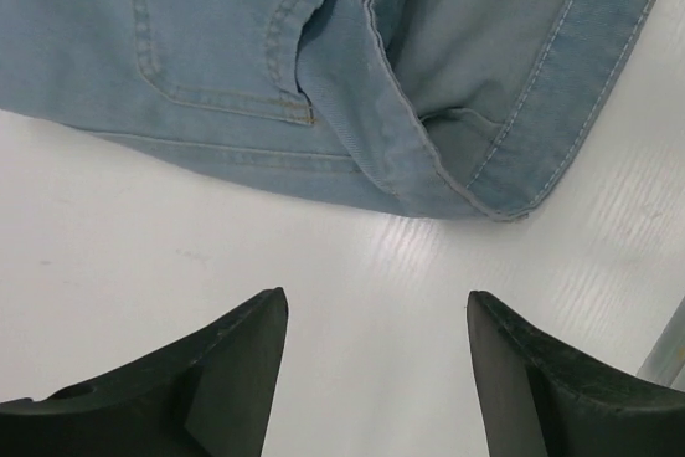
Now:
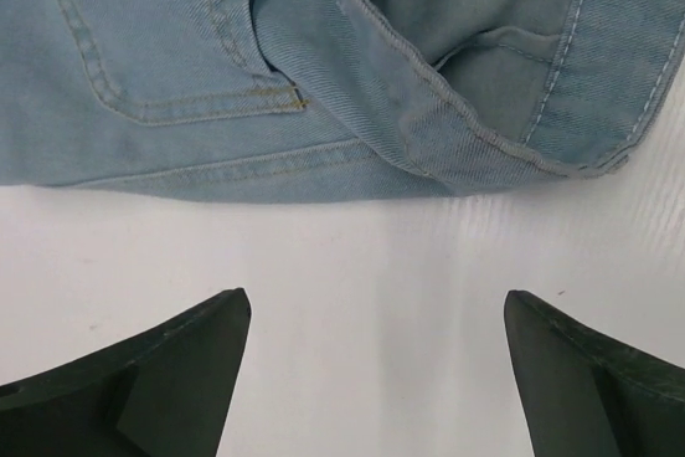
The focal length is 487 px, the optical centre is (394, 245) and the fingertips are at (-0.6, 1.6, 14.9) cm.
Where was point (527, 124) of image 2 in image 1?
[468, 177]
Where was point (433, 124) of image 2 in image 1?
[410, 158]
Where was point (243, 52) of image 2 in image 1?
[281, 72]
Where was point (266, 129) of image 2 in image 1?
[274, 131]
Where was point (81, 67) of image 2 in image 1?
[132, 41]
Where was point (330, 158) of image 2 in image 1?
[320, 166]
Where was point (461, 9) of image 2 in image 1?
[441, 89]
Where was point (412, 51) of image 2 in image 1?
[410, 108]
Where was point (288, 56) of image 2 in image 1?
[314, 85]
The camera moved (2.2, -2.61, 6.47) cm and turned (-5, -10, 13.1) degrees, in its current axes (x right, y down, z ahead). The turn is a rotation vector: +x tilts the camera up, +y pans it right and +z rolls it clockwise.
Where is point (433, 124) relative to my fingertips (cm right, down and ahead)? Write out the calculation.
Match in image 1: (410, 158)
Lens distortion: small
With the camera's turn undone = (410, 158) rotated by (5, 10, -13.1) degrees = (471, 100)
Shift in x = 471 − 433 = 38 px
Pixels from centre = 471 − 394 = 77 px
Depth = (focal length × move right − pixels from centre × move ahead) / shift = (487 × 2.2 − 77 × 6.47) / 38 = (1071.4 − 498.19) / 38 = 573.21 / 38 = 15.1 cm
Right of the camera = (x − centre x) × depth / focal length = (433 − 394) × 15.1 / 487 = 1.2 cm
Down from the camera = (y − centre y) × depth / focal length = (124 − 245) × 15.1 / 487 = -3.8 cm
From the fingertips = (right, down, depth) − fingertips = (1.2, -3.8, 15.1) − (-0.6, 1.6, 14.9) = (1.8, -5.4, 0.2) cm
Is that point where the fingertips would close? no
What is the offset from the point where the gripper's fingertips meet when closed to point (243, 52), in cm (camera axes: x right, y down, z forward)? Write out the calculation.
Match in image 1: (281, 72)
Lens distortion: small
With the camera's turn undone = (281, 72) rotated by (5, 10, -13.1) degrees = (324, 50)
Shift in x = 324 − 243 = 81 px
Pixels from centre = 324 − 394 = -70 px
Depth = (focal length × move right − pixels from centre × move ahead) / shift = (487 × 2.2 − (-70) × 6.47) / 81 = (1071.4 − (-452.9)) / 81 = 1524.3 / 81 = 18.8 cm
Right of the camera = (x − centre x) × depth / focal length = (243 − 394) × 18.8 / 487 = -5.8 cm
Down from the camera = (y − centre y) × depth / focal length = (52 − 245) × 18.8 / 487 = -7.5 cm
From the fingertips = (right, down, depth) − fingertips = (-5.8, -7.5, 18.8) − (-0.6, 1.6, 14.9) = (-5.2, -9.1, 3.9) cm
Is that point where the fingertips would close? no
